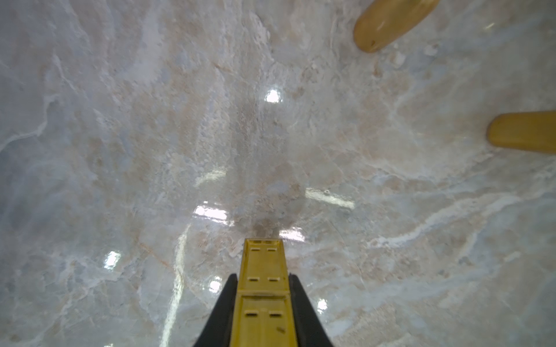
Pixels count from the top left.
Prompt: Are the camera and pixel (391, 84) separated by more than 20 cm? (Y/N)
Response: N.

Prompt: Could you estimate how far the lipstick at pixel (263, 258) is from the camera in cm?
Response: 9.8

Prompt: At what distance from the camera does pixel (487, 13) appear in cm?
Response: 9.8

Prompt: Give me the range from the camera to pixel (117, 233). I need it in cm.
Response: 12.8

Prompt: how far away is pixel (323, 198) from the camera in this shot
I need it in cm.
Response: 12.1

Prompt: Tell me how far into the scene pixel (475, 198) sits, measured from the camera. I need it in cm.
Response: 12.1

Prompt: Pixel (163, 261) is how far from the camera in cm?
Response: 13.2

